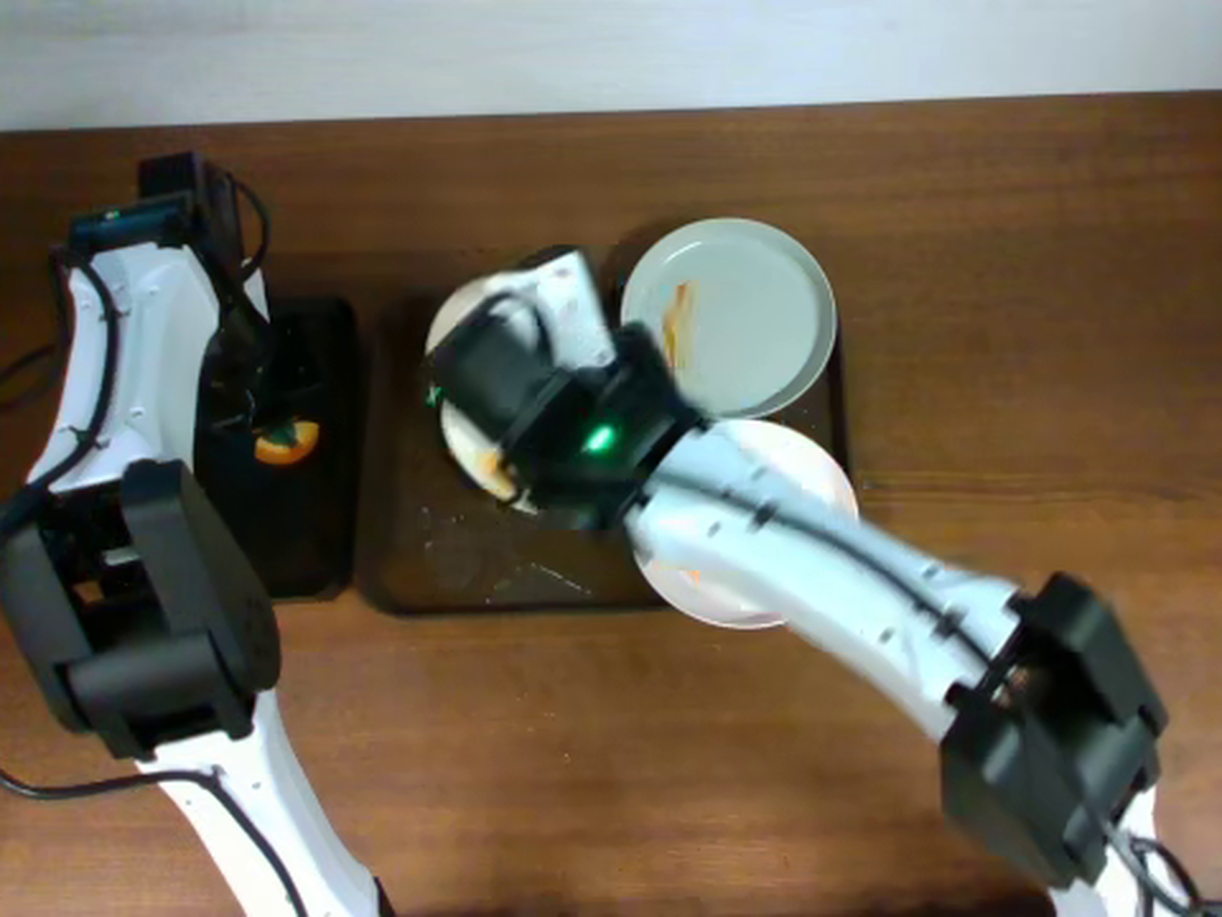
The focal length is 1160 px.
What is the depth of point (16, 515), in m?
0.501
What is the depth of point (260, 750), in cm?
57.5
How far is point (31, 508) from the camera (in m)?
0.504
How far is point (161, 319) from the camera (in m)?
0.596
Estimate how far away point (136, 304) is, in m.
0.599
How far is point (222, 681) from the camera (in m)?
0.535
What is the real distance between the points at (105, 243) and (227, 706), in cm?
27.4
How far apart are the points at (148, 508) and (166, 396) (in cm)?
8.9
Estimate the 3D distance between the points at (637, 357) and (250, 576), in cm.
26.4
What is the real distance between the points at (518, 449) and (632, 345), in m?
0.122
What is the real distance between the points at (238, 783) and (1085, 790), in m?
0.401
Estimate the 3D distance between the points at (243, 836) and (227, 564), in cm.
15.6
